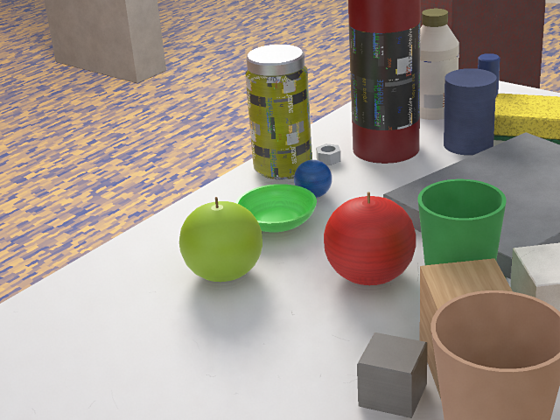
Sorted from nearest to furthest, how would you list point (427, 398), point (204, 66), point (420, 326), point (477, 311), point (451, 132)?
point (477, 311)
point (427, 398)
point (420, 326)
point (451, 132)
point (204, 66)

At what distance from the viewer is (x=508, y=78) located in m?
2.682

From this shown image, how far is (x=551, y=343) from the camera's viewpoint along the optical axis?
0.630 metres

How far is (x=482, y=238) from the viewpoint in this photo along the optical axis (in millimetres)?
741

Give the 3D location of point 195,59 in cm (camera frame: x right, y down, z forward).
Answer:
(-34.3, -61.3, 388.8)

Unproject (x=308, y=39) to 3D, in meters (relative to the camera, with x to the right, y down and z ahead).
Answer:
(0.119, -0.712, 4.006)

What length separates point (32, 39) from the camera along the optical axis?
425.2 centimetres

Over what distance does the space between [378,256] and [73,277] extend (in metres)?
0.290

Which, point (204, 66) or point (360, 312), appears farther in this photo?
point (204, 66)

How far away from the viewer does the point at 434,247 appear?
0.756 metres

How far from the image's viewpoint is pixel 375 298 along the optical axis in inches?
32.74

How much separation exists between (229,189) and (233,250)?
0.208m

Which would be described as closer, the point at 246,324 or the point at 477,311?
the point at 477,311

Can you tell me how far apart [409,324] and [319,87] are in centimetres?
278.8

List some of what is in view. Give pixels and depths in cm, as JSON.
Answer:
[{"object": "ball", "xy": [313, 177], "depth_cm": 97.7}, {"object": "nut", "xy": [328, 154], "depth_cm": 106.1}]

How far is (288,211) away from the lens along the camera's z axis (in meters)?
0.972

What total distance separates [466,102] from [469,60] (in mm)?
1486

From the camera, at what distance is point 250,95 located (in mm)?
1007
